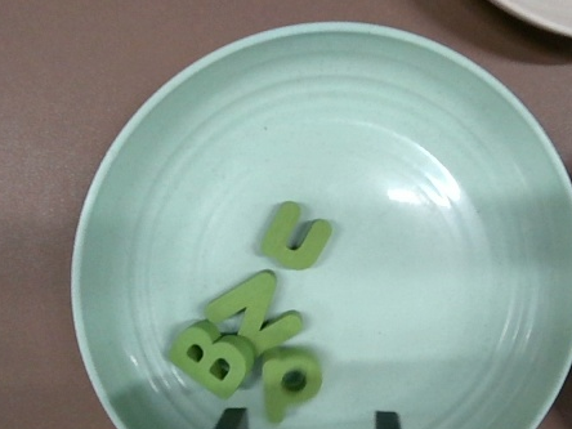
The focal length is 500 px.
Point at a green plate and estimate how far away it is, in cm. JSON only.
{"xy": [438, 303], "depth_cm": 21.9}
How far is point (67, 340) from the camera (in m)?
0.207
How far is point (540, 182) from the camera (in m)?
0.199
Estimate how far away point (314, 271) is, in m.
0.212
